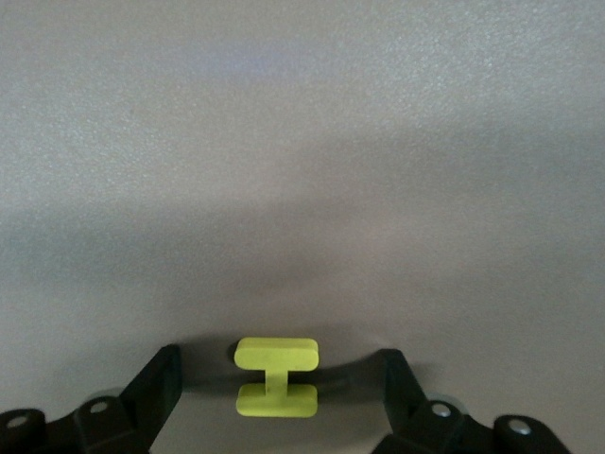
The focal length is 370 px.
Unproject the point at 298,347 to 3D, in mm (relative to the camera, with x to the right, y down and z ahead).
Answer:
(-3, 43, 134)

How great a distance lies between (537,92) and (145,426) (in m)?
0.171

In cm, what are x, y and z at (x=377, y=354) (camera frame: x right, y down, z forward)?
(2.8, 4.8, 14.2)

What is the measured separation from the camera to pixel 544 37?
0.119 metres

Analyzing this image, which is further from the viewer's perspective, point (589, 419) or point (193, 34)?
point (589, 419)

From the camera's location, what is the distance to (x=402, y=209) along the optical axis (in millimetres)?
131

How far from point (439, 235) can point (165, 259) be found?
10.1cm

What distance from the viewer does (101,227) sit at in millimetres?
133

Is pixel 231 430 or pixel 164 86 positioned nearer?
pixel 164 86

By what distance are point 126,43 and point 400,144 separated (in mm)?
98

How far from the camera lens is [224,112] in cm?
12.5

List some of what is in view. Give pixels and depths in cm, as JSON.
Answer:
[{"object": "lime-yellow letter", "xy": [277, 378], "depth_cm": 13.6}]

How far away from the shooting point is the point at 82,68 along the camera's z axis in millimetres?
123

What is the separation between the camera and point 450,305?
0.452 ft

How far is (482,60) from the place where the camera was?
121mm

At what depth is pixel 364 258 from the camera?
13.5 cm

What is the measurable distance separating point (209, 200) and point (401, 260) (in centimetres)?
7.3
